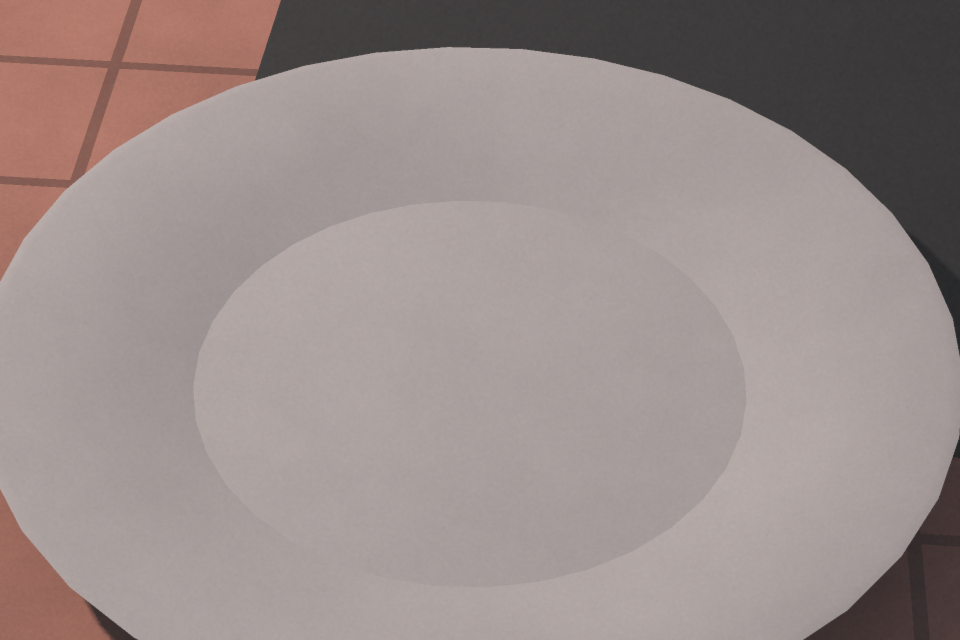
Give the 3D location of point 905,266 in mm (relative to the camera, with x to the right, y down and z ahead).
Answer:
(111, -14, 583)

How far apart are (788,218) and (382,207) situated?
4.39 inches

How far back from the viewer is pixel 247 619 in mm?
500

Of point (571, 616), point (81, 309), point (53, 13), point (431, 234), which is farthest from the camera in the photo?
point (53, 13)

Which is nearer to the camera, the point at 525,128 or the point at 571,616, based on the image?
the point at 571,616

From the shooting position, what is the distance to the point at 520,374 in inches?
22.54

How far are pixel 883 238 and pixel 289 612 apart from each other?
7.63 inches

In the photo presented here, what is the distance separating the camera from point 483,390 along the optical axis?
0.568 metres

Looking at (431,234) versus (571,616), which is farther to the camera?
(431,234)

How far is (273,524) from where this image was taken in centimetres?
53.4

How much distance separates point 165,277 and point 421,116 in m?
0.093

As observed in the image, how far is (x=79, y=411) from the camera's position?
1.800 ft

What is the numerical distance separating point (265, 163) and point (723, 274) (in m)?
0.131

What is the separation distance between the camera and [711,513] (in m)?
0.535

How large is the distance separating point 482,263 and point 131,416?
0.108m

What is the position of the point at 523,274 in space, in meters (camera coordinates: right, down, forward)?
(0.012, -0.012, 0.601)

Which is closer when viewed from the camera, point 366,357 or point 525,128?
point 366,357

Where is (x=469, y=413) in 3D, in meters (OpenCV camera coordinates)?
(-0.003, 0.023, 0.562)

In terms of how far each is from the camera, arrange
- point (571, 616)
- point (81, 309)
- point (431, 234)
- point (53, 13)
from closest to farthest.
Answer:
point (571, 616), point (81, 309), point (431, 234), point (53, 13)

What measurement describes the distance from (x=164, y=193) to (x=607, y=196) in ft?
0.399

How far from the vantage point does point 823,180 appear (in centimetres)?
61.0

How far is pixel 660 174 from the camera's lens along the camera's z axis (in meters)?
0.622

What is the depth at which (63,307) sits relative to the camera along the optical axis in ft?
1.881
